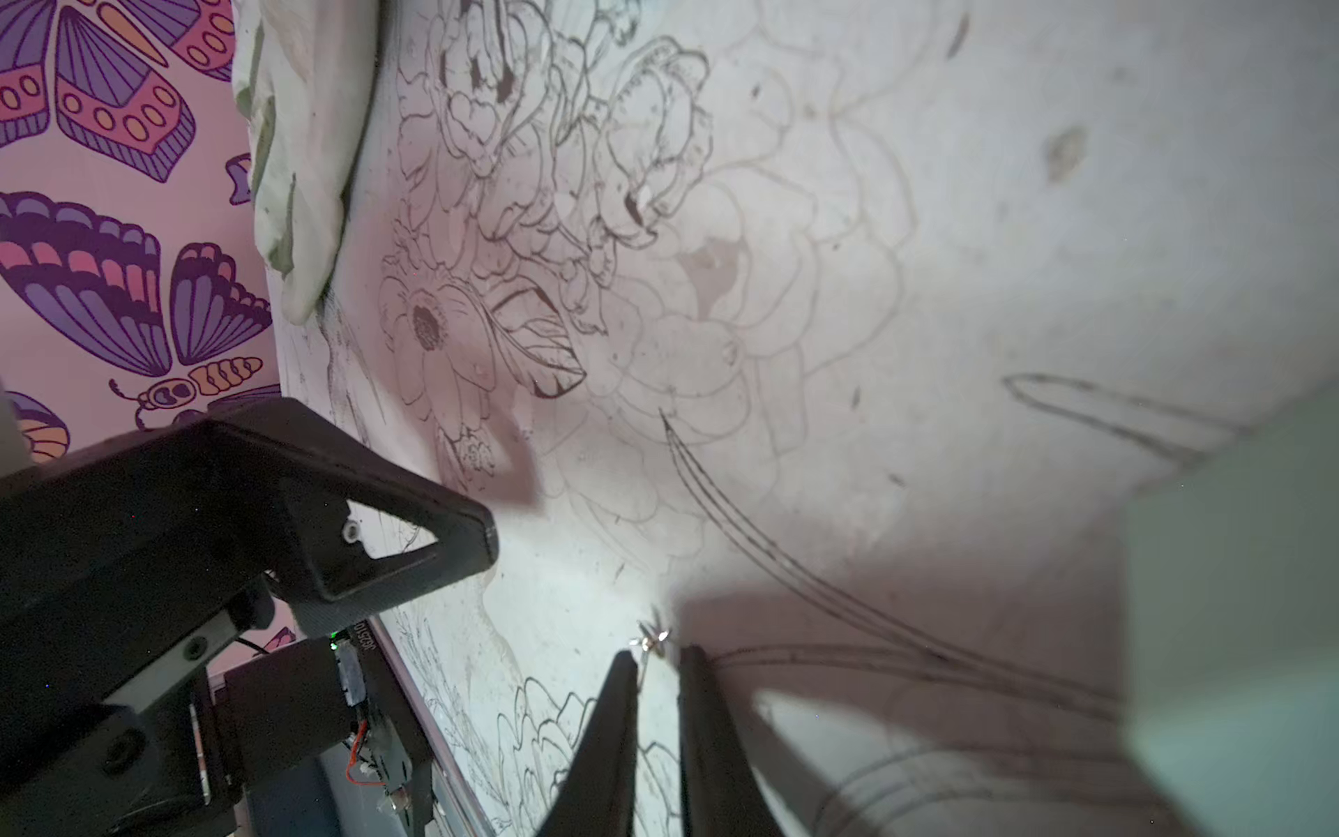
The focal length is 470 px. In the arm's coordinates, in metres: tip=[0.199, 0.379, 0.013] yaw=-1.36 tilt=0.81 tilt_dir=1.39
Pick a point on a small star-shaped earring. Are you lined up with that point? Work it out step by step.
Small star-shaped earring: pixel (655, 637)
Spot straight below the gripper: (682, 661)
Gap right in the image ≈ -0.008 m
Gap up in the image ≈ 0.002 m
Image right, in the arm's axes = (cos(yaw), sin(yaw)) = (cos(-1.36), sin(-1.36)) = (0.209, -0.978)
Image up, in the arm's axes = (-sin(yaw), cos(yaw)) = (0.978, 0.209)
Move = gap right × image right + gap up × image up = -0.008 × (0.209, -0.978) + 0.002 × (0.978, 0.209) = (0.000, 0.008) m
Target = tip + move = (0.199, 0.379) + (0.000, 0.008) = (0.199, 0.387) m
Distance to move = √(0.000² + 0.008²) = 0.008 m
Lined up (within 0.02 m)? 0.008 < 0.02, so yes
